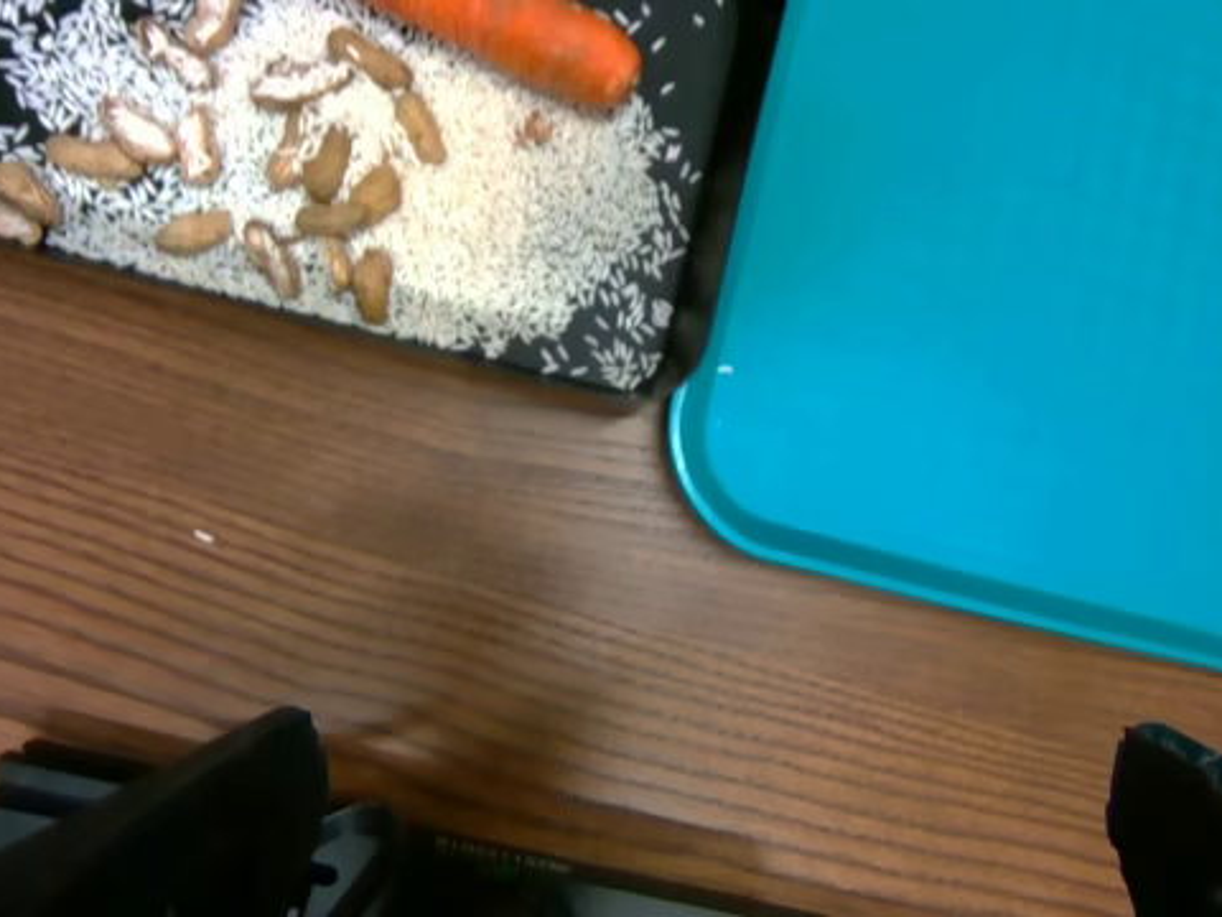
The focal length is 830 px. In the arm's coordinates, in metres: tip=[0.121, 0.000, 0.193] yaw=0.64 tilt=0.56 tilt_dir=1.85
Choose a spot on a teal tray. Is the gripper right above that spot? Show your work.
Teal tray: pixel (1032, 406)
Going straight down, the gripper lands at: (590, 589)
Gap right in the image ≈ 0.175 m
Gap up in the image ≈ 0.071 m
Image right, in the arm's axes = (cos(yaw), sin(yaw)) = (cos(0.64), sin(0.64)) = (0.802, 0.597)
Image up, in the arm's axes = (-sin(yaw), cos(yaw)) = (-0.597, 0.802)
Move = gap right × image right + gap up × image up = 0.175 × (0.802, 0.597) + 0.071 × (-0.597, 0.802) = (0.098, 0.161) m
Goal = tip + move = (0.121, 0.000) + (0.098, 0.161) = (0.219, 0.161) m
Length of the move = √(0.098² + 0.161²) = 0.188 m
Lined up (within 0.02 m)? 0.188 ≥ 0.02, so no
